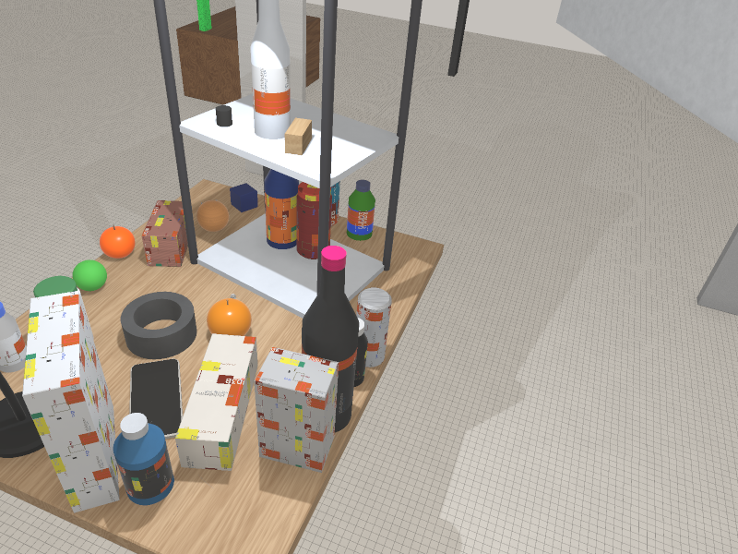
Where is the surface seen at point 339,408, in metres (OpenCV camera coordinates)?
(-0.041, 0.187, 0.827)

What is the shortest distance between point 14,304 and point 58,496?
4.560 ft

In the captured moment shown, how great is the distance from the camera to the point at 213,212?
1196mm

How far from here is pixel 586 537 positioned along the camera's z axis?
140.5 cm

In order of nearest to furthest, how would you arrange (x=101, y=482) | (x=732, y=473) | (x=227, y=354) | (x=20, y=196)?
(x=101, y=482) → (x=227, y=354) → (x=732, y=473) → (x=20, y=196)

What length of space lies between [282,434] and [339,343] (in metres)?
0.15

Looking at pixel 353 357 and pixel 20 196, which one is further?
pixel 20 196

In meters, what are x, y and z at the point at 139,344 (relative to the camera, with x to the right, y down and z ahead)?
(-0.366, 0.108, 0.925)

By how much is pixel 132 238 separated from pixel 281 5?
4.720 ft

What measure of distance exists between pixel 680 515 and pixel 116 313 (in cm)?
142.1

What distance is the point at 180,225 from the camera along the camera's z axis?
112.2 centimetres

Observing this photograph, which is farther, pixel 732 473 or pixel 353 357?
pixel 732 473

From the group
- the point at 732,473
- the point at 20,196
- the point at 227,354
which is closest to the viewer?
the point at 227,354

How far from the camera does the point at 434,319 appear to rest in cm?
198.9

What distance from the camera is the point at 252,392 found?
0.90 m

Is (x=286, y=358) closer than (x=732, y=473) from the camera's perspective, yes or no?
Yes

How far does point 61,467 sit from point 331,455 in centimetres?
34.1

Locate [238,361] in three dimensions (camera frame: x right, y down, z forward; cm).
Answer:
(-19.5, 12.6, 86.5)

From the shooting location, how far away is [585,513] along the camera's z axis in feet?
4.78

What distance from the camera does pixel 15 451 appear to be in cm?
77.6

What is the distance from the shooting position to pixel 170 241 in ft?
3.60

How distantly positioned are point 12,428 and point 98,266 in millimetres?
333

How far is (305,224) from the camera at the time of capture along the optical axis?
111.4cm
